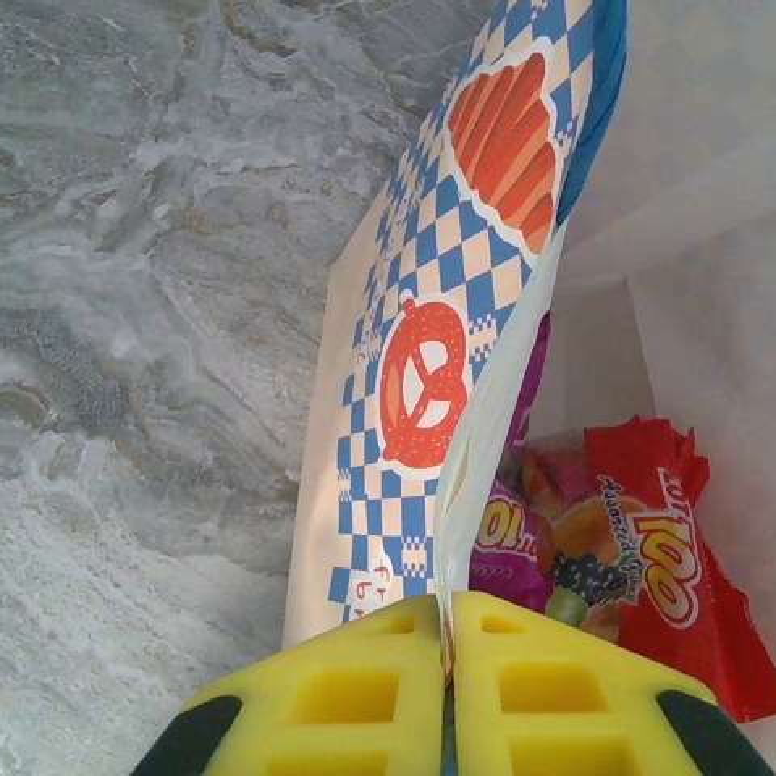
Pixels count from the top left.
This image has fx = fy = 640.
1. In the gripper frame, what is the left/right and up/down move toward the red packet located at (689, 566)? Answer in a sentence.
It's 10.0 centimetres to the right and 10.2 centimetres down in the gripper's frame.
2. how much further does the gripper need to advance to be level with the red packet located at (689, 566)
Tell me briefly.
13.1 centimetres in the pointing direction.
